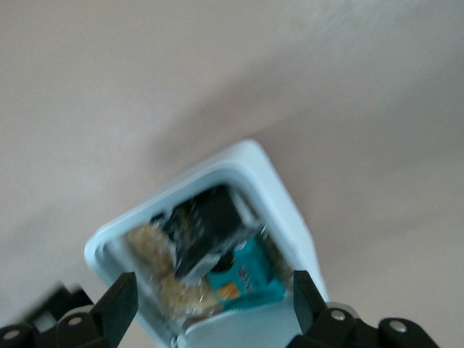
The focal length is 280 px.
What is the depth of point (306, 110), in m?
0.278
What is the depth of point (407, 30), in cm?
24.3
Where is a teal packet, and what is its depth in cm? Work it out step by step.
Pixel: (250, 284)
Opposite edges: (218, 297), (271, 266)
Span in the image = √((271 − 218)² + (297 − 266)²) = 61 px
True span ≈ 5.2 cm
Distance from the camera = focal length × true span / span in the image = 280 × 5.2 / 61 = 23.9 cm
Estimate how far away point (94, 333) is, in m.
0.096
